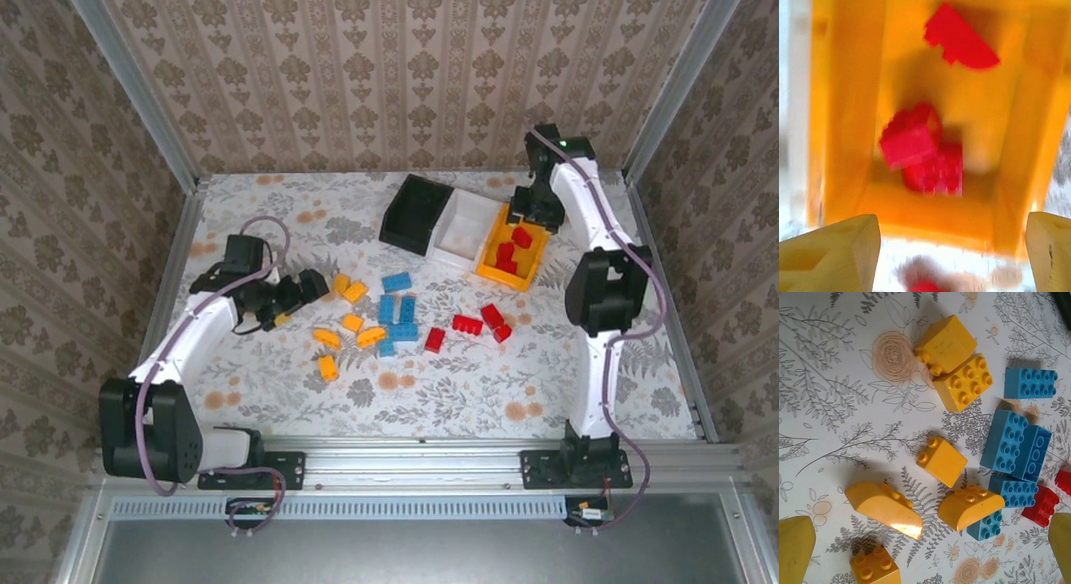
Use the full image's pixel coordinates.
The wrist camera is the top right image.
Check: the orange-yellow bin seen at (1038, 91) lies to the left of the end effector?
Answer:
no
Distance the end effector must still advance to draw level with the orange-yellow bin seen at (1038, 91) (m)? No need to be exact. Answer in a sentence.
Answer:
Moving straight along its axis, the tool tip reaches the level of the orange-yellow bin seen at (1038, 91) after 0.07 m.
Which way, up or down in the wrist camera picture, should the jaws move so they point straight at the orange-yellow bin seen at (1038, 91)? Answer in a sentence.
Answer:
In the camera picture, the vertical way to aim at the orange-yellow bin seen at (1038, 91) is up.
